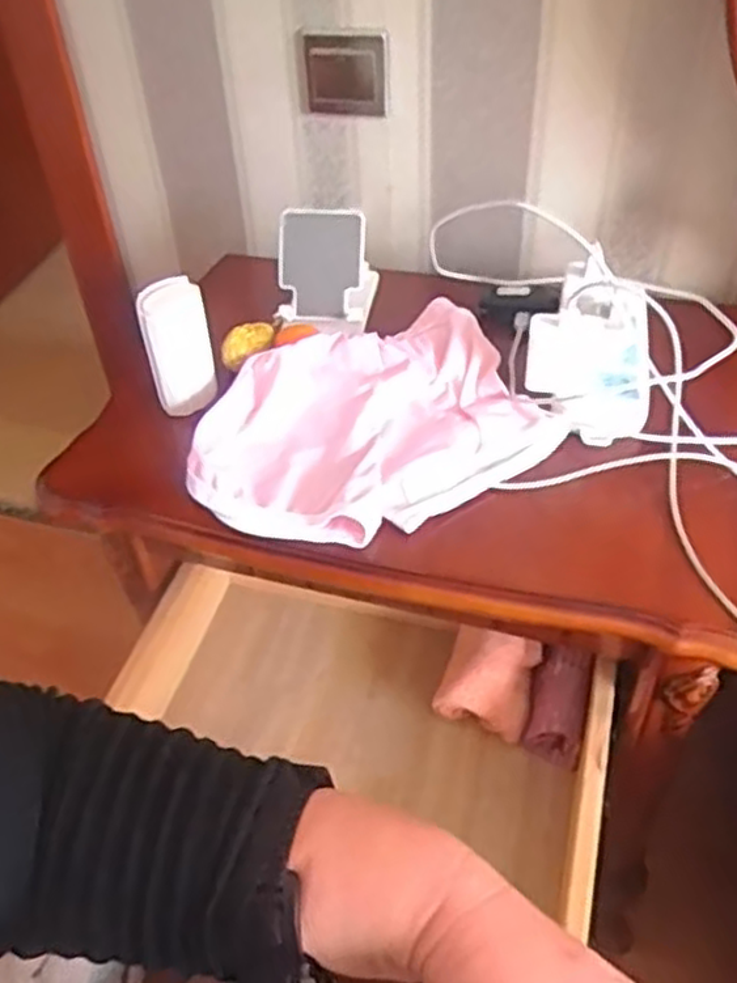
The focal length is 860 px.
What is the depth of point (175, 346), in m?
0.703
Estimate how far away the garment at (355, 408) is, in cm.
68.9
